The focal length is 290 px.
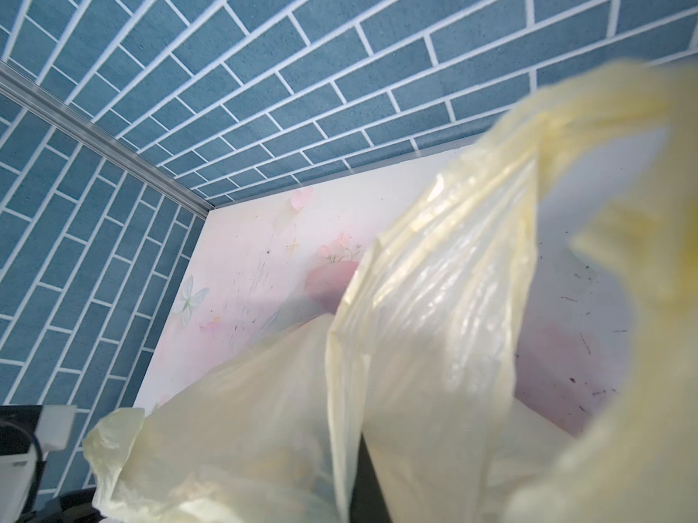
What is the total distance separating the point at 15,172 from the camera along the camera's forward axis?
498 millimetres

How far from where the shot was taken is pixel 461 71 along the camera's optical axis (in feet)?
1.155

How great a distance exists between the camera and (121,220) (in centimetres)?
62.4

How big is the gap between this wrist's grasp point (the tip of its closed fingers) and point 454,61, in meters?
0.386

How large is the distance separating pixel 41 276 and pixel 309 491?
667 mm

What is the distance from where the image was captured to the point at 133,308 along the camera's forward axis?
63.0 centimetres

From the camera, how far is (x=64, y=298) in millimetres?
537

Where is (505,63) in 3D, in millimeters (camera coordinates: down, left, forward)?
(-204, -172, 337)

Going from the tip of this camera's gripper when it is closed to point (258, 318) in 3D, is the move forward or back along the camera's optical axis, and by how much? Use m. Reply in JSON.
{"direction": "forward", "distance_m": 0.391}

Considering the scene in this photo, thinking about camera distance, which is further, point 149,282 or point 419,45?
point 149,282

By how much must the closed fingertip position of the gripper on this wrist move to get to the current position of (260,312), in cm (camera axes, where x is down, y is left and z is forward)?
(2.7, 14.5, 39.4)

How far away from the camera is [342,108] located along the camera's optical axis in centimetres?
42.8

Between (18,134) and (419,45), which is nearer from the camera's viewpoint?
(419,45)

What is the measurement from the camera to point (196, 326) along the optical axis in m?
0.567

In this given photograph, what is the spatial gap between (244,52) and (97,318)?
1.815 feet

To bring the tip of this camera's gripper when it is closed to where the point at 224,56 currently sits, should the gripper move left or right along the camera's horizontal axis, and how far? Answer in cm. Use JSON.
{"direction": "left", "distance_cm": 16.2}

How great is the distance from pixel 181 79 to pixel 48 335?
0.486 m

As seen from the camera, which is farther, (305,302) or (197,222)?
(197,222)

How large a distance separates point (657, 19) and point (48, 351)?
926 mm

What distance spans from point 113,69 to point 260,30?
0.883 ft

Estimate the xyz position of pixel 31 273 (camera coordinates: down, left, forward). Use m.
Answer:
(0.019, 0.561, 0.503)

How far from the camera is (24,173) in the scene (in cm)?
50.7

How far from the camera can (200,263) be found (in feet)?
2.155

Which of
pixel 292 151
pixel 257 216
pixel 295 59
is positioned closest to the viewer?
pixel 295 59

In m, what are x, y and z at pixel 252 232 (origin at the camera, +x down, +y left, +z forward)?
(-0.054, 0.196, 0.595)

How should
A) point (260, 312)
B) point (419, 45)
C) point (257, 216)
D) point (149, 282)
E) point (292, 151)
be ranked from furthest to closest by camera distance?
point (149, 282), point (257, 216), point (292, 151), point (260, 312), point (419, 45)

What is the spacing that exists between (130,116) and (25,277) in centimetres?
32.1
